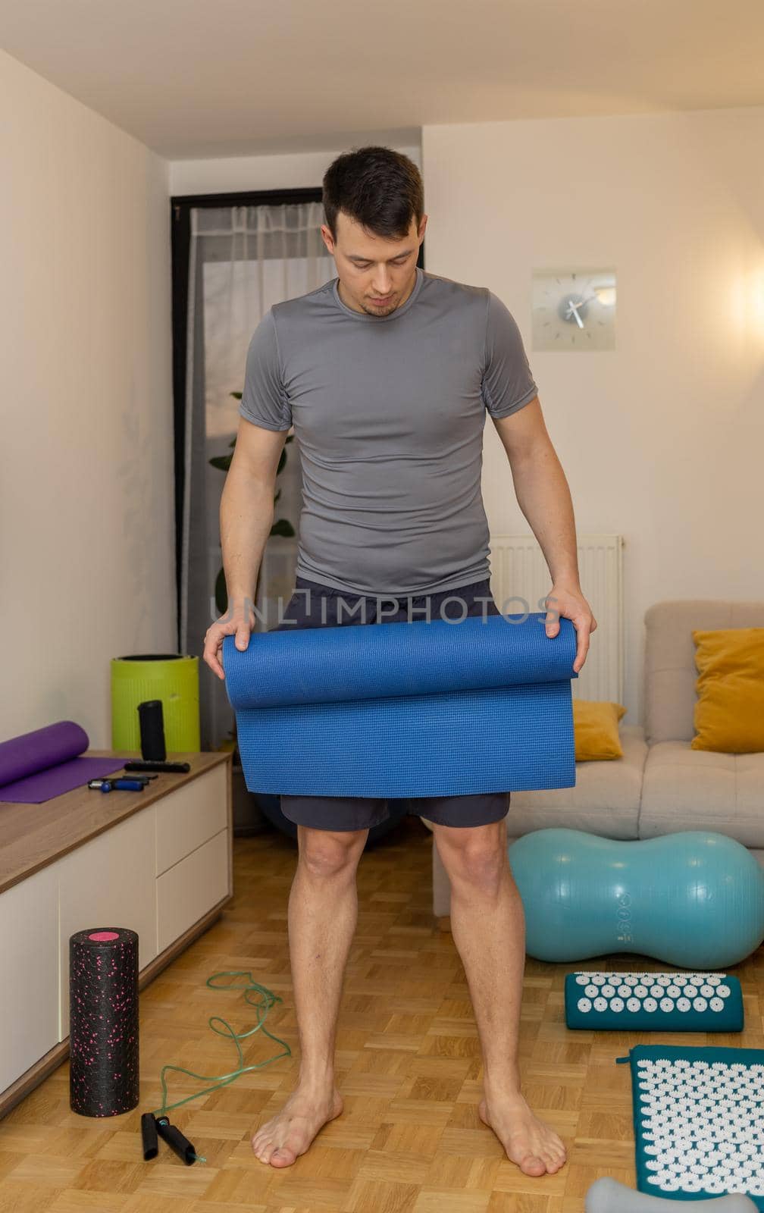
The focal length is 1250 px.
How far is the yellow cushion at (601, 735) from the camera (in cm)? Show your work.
Edge pixels: (598, 701), (598, 761)
Real size: about 16.0 cm
Size in the image = 761 - 701 = 60 px
Distance = focal length * real size / size in the image = 1250 * 16.0 / 60 = 333.3 cm
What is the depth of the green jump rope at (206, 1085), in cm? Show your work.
Edge pixels: (245, 972), (149, 1160)
Real size: about 39.3 cm
Size in the image = sqrt((245 - 149)^2 + (1160 - 972)^2) = 211 px
Distance = focal length * real size / size in the image = 1250 * 39.3 / 211 = 232.8 cm
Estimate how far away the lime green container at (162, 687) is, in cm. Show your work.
Edge pixels: (167, 655), (168, 754)
Real size: about 29.4 cm
Size in the image = sqrt((168 - 167)^2 + (754 - 655)^2) = 99 px
Distance = focal length * real size / size in the image = 1250 * 29.4 / 99 = 371.2 cm
